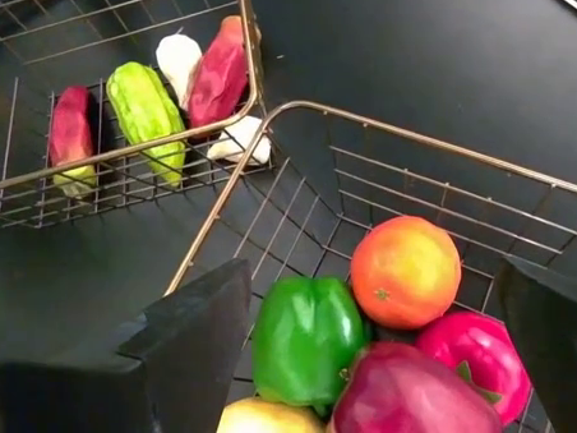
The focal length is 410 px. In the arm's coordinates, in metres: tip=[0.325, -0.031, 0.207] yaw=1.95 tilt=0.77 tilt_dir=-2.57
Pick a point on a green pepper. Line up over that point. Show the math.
Green pepper: at (305, 337)
Spot straight below the gripper: (405, 330)
Offset right in the picture ≈ -0.058 m
Offset up in the picture ≈ -0.004 m
Picture right, in the arm's axes = (cos(yaw), sin(yaw)) = (cos(1.95), sin(1.95)) = (-0.370, 0.929)
Picture up, in the arm's axes = (-sin(yaw), cos(yaw)) = (-0.929, -0.370)
Move = offset right · picture right + offset up · picture up = -0.058 · (-0.370, 0.929) + (-0.004) · (-0.929, -0.370) = (0.025, -0.052) m
Target = tip + move = (0.325, -0.031) + (0.025, -0.052) = (0.350, -0.083) m
Length of the move = √(0.025² + (-0.052)²) = 0.058 m
Lined up already (within 0.02 m)? 0.058 ≥ 0.02, so no
